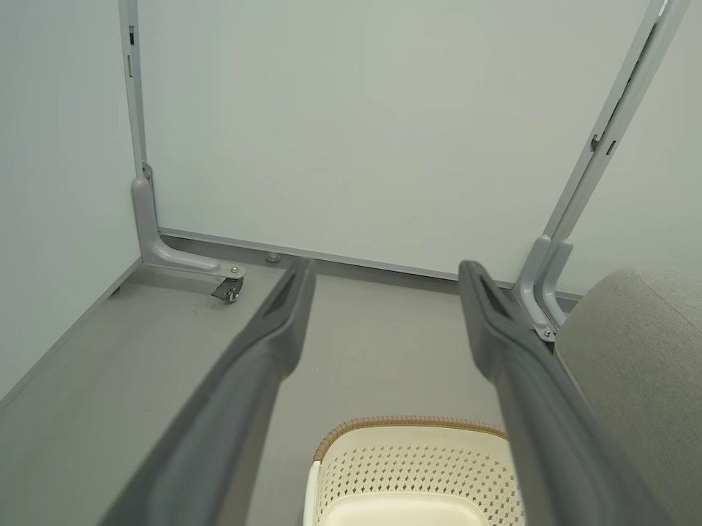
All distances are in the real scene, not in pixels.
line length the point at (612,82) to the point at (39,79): 38.5 inches
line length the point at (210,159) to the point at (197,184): 2.8 inches
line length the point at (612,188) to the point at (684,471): 25.6 inches
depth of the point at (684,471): 15.8 inches
